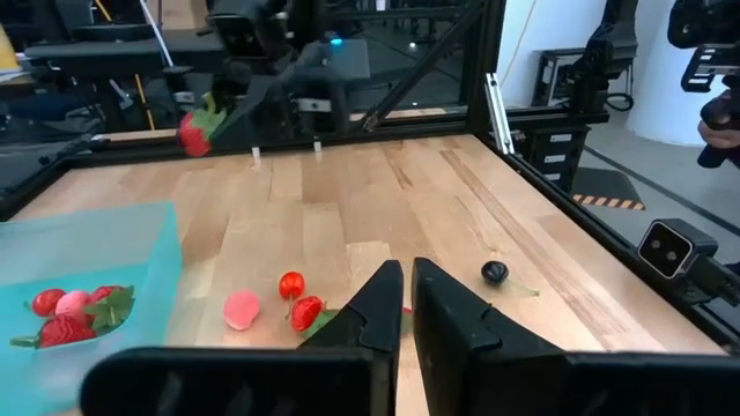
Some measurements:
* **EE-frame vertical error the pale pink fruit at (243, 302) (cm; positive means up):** -12.7
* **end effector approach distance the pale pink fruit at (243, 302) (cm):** 17.8
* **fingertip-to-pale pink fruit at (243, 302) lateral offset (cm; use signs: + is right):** -12.2
